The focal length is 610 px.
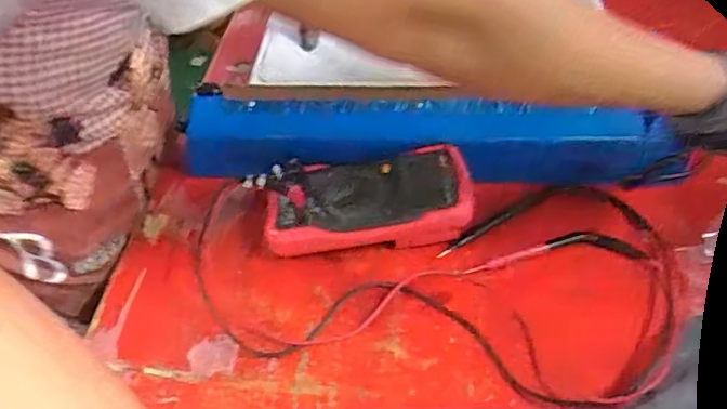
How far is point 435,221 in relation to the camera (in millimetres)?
561

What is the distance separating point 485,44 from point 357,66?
392 mm

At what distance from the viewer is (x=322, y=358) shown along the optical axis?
51.7cm

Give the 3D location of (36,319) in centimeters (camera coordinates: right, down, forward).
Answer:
(-15.8, 5.6, 29.4)

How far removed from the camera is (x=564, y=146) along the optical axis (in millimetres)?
618

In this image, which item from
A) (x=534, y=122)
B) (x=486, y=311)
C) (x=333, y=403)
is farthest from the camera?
(x=534, y=122)

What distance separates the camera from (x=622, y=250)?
22.93 inches

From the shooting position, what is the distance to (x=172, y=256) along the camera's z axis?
0.613 metres

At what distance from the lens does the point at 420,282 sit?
0.564 meters

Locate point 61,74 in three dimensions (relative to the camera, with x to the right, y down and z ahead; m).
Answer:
(-0.243, -0.105, 0.490)

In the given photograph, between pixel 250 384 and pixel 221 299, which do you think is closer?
pixel 250 384

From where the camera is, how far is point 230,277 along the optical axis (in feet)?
1.931

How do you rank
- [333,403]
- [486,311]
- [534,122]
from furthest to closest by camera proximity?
[534,122]
[486,311]
[333,403]

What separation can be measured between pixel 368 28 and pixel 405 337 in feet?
0.947

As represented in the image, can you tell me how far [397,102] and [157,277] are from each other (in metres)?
0.297

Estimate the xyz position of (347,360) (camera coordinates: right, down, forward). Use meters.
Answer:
(-0.013, 0.132, 0.514)

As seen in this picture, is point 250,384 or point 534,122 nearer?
point 250,384

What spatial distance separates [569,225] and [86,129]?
18.26 inches

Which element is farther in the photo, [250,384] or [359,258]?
[359,258]

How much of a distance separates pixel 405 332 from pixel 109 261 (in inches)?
11.95

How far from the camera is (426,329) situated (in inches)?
21.08

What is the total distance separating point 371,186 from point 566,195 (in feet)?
0.667

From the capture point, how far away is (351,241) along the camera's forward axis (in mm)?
562
